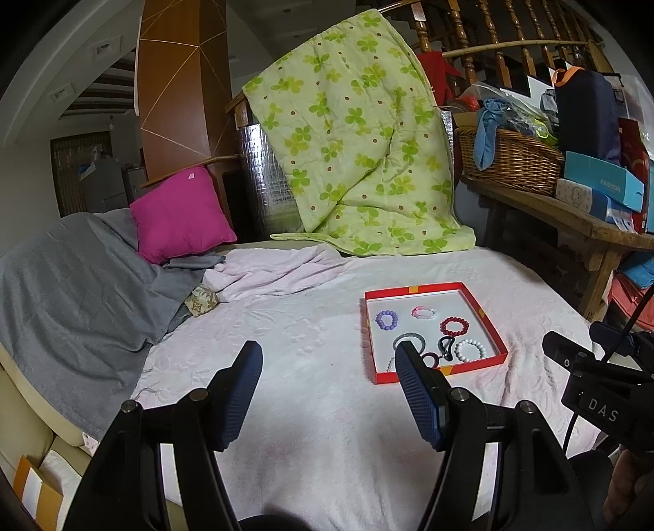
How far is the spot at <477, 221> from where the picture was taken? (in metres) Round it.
1.16

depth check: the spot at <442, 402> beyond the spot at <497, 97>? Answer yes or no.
no

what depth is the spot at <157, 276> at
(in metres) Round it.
0.69

